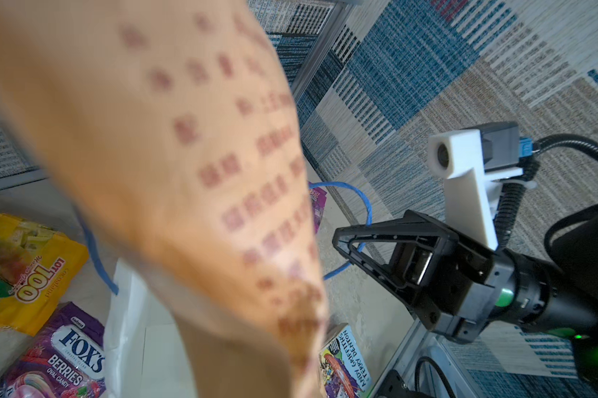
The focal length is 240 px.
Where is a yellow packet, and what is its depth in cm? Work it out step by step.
Pixel: (6, 262)
Endpoints: (0, 330), (15, 217)
Apparent span = √((15 − 0)² + (330 − 217)²) = 114 px
True span ≈ 16.3 cm
Distance from the camera = focal length × true span / apparent span = 240 × 16.3 / 114 = 34.3 cm
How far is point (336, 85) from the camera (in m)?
0.683
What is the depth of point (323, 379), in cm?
48.3
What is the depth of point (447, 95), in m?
0.501
